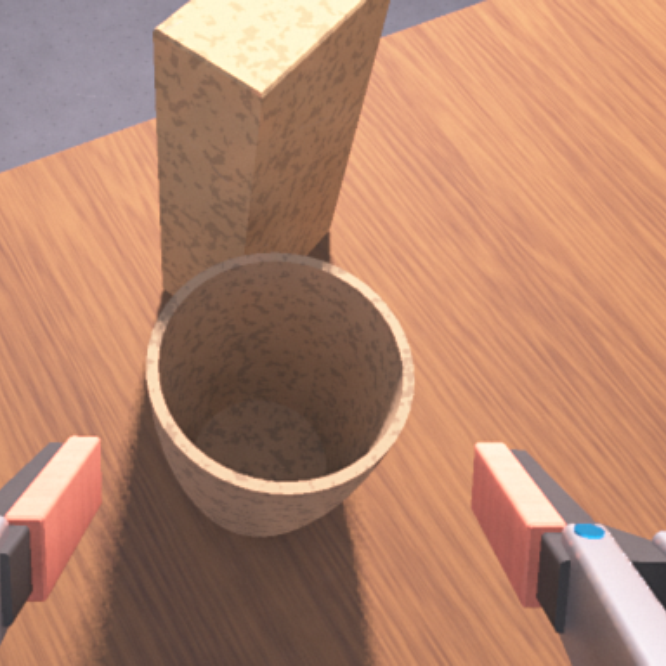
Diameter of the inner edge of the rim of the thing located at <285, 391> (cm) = 6.6
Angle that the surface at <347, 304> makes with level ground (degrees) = 88
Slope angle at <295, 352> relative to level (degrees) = 81
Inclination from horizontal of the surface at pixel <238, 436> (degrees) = 0
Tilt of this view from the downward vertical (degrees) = 31
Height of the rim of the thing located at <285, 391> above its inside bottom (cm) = 7.5
